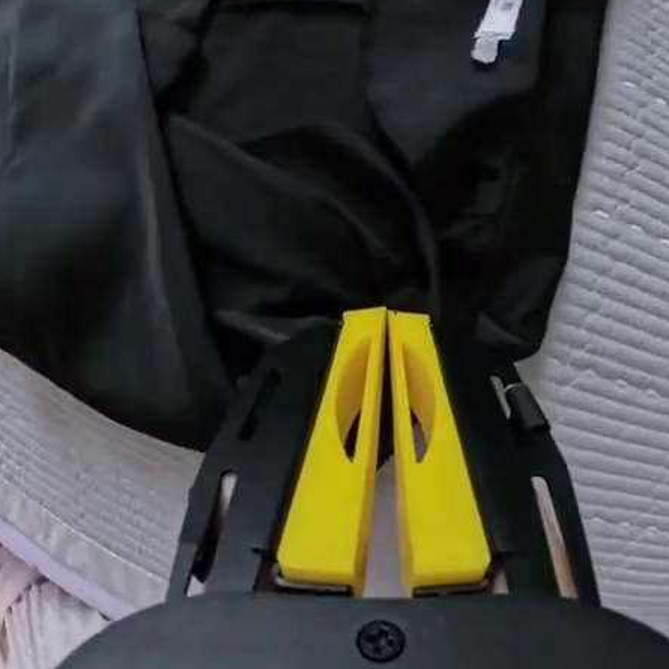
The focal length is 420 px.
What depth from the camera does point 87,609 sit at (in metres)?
0.283

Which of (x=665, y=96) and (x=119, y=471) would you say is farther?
(x=119, y=471)

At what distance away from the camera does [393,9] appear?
0.167m

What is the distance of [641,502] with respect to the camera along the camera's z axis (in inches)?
7.81

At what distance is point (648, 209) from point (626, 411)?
0.363 ft

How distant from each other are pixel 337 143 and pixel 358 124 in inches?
0.61

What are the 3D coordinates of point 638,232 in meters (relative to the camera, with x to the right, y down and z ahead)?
(0.156, -0.052, 0.176)

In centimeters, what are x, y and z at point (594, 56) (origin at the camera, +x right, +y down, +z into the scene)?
(13.0, -14.3, 15.9)

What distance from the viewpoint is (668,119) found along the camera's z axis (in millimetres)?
164

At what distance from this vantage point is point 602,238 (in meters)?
0.180

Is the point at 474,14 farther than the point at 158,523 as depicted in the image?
No

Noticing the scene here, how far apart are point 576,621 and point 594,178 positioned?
0.204 m

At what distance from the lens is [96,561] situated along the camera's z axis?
0.271 m

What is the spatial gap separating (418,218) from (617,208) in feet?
0.356

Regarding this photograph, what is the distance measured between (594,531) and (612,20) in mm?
301

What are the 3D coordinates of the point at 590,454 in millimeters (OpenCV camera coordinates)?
(140, 69, 201)

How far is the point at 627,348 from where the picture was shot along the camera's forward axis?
187 mm

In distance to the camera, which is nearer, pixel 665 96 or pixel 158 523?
pixel 665 96

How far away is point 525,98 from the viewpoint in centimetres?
15.5

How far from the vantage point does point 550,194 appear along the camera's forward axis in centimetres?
17.2

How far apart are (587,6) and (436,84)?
10.6 centimetres
